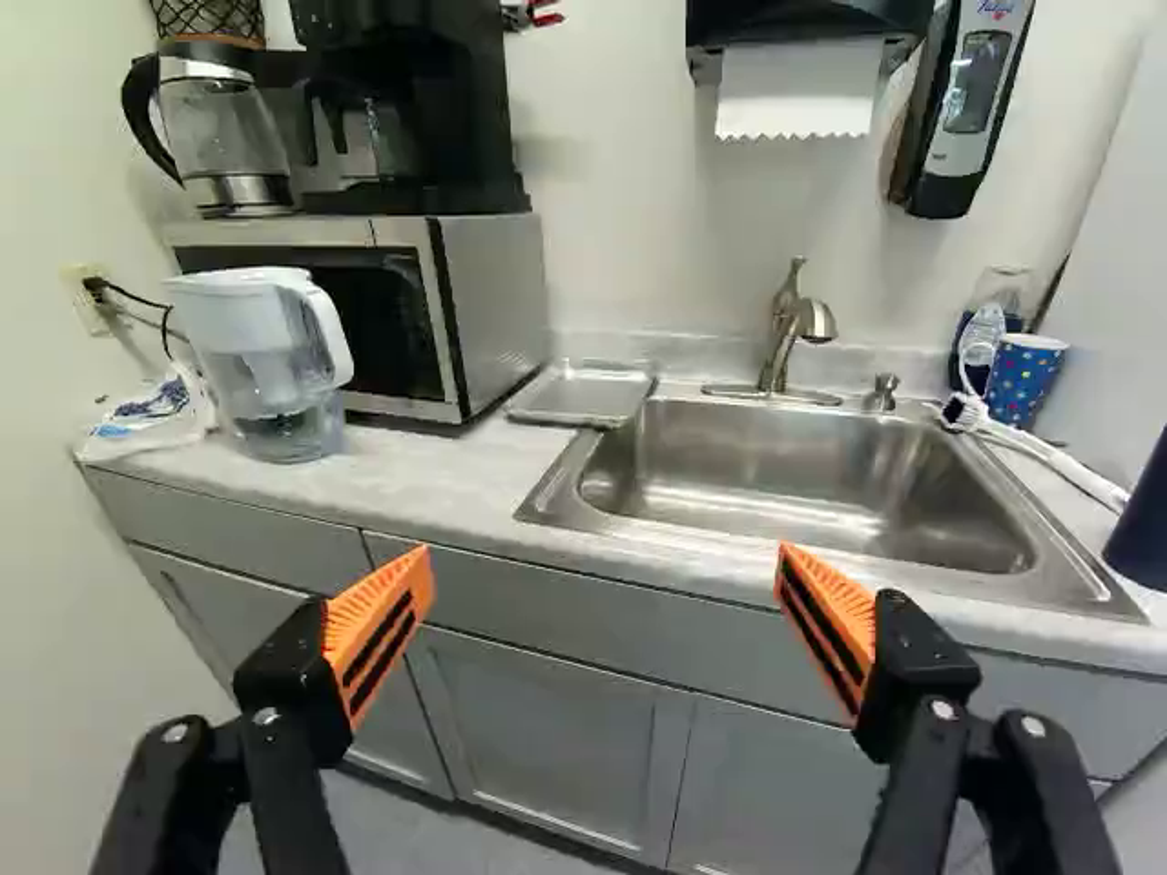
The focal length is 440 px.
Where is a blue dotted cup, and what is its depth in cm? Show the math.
Position in the image: (1023, 378)
Edges: (1005, 424), (1037, 337)
Size in pixels = sqrt((1037 - 1005)**2 + (424 - 337)**2) = 93 px
Actual size ~ 13.7 cm
Distance = focal length * actual size / size in pixels = 440 * 13.7 / 93 = 64.8 cm
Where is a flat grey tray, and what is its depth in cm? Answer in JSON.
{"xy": [578, 392], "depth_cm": 83.2}
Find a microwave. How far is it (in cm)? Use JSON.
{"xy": [491, 310], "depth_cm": 71.7}
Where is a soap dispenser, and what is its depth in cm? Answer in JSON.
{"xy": [963, 93], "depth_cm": 58.5}
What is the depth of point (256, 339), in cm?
54.0
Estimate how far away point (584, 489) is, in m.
0.607
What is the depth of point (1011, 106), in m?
0.634
